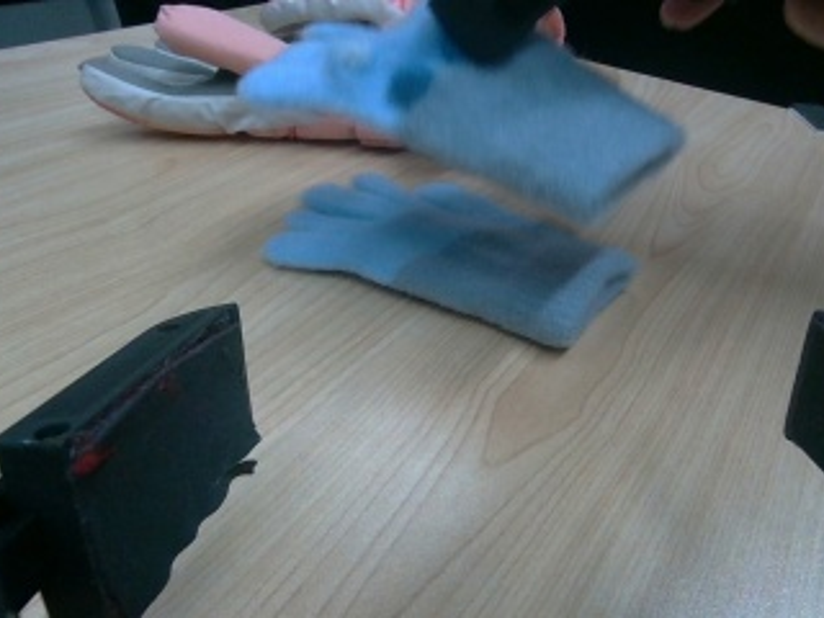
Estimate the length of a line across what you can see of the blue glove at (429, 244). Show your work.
Actual size ≈ 13.4 cm
Edge pixels: (302, 206), (610, 298)
Apparent size = √((610 − 302)² + (298 − 206)²) = 321 px
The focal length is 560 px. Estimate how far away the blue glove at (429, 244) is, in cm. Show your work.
Depth = focal length × actual size / apparent size = 560 × 13.4 / 321 = 23.4 cm
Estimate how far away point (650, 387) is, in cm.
17.7
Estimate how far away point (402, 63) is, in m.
0.156
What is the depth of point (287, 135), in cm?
29.5
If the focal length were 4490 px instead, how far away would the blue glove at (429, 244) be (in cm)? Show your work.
Depth = focal length × actual size / apparent size = 4490 × 13.4 / 321 = 187.4 cm
